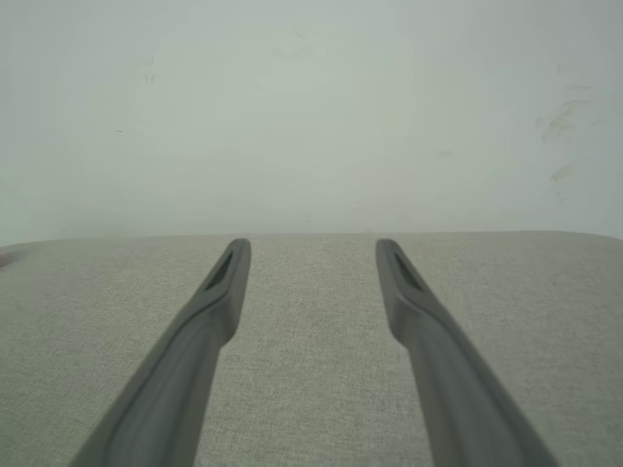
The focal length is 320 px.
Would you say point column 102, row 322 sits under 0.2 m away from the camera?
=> no
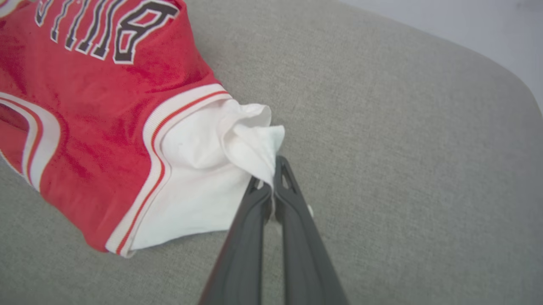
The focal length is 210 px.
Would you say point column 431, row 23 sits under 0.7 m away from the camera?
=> yes
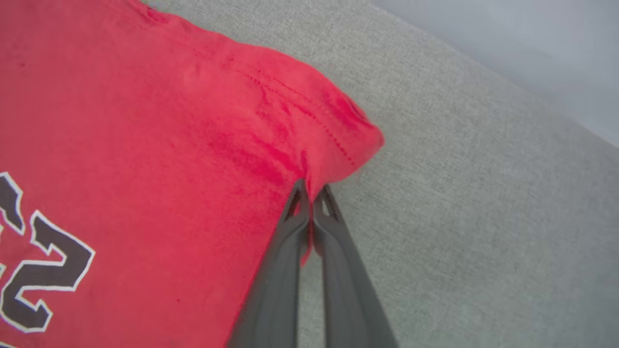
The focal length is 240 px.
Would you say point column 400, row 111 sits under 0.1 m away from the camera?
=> no
